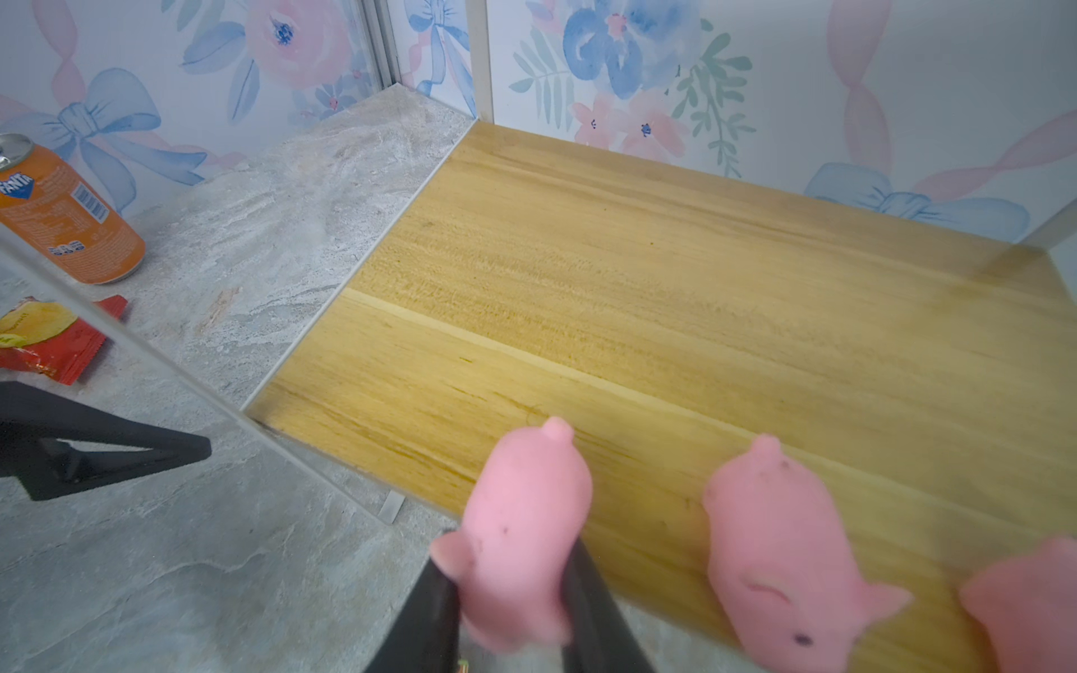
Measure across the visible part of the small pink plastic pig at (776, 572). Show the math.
Physical span ≈ 3.5 cm
Edges: (726, 612), (841, 522)
Span in the image = sqrt((841 - 726)^2 + (612 - 522)^2) = 146 px
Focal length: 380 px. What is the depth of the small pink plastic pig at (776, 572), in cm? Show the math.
Distance = focal length * physical span / span in the image = 380 * 3.5 / 146 = 9.1 cm
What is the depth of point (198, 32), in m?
0.448
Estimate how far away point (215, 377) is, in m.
0.324
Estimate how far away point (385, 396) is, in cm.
13.5
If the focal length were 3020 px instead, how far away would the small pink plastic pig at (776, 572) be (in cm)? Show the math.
Distance = focal length * physical span / span in the image = 3020 * 3.5 / 146 = 72.4 cm
